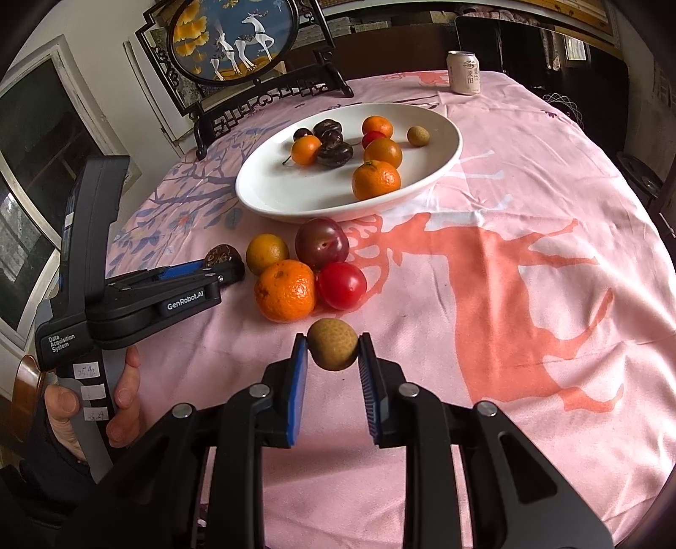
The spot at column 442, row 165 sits 20.9 centimeters from the camera.
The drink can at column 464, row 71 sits 32.2 centimeters from the camera.
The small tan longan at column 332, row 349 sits 10.9 centimeters from the camera.
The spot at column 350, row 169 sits 26.6 centimeters from the camera.
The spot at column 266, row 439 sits 6.3 centimeters from the camera.
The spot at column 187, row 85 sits 112.4 centimeters from the camera.
